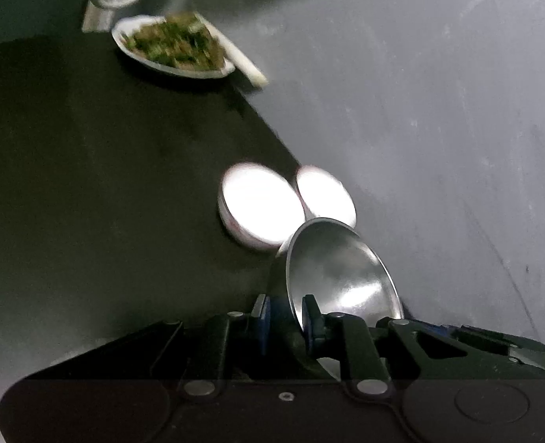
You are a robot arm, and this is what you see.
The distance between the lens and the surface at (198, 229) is 26 cm.
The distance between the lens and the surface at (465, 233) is 29 cm.
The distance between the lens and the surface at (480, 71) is 23 cm.
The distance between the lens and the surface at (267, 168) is 37 cm.
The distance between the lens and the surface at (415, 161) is 31 cm.
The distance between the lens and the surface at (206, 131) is 35 cm.
